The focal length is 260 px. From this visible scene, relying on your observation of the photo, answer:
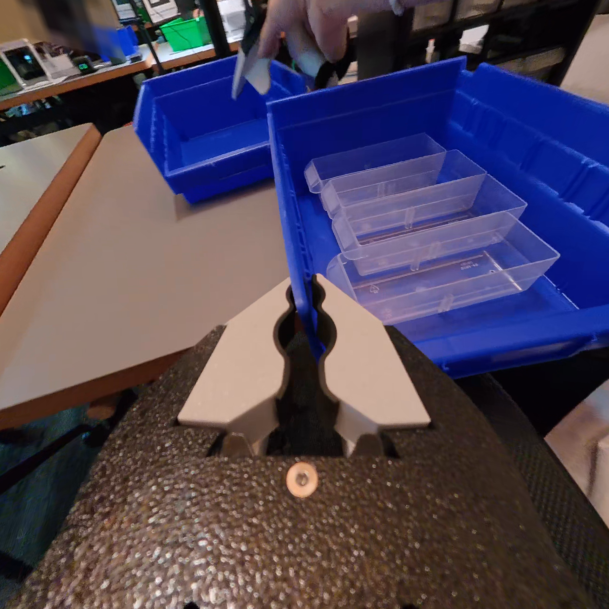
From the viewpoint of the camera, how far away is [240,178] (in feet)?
1.185

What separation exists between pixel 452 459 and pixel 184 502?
56mm

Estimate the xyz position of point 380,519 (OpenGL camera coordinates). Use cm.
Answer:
(1.3, -3.8, -4.5)

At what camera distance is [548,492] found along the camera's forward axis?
157mm

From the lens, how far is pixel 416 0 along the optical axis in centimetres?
24.8

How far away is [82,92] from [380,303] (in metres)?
2.102

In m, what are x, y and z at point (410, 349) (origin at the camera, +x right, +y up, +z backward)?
(0.036, -0.015, -0.087)

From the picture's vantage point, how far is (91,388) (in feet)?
0.740

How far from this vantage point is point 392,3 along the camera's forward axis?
0.222 metres

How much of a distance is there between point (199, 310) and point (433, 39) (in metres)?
0.440

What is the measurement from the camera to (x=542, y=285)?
203 millimetres

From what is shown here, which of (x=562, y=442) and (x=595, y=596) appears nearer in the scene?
(x=595, y=596)

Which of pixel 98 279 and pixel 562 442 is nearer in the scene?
pixel 562 442

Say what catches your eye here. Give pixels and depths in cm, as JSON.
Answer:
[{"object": "beige table", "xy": [148, 264], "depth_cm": 30.5}, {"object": "large blue bin", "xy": [362, 95], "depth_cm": 27.5}, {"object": "smaller blue bin", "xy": [204, 184], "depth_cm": 34.9}]

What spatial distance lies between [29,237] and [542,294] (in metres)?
0.611

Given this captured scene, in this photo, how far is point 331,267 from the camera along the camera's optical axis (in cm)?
23.1

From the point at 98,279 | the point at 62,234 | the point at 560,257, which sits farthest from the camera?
the point at 62,234

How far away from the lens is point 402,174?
284 millimetres
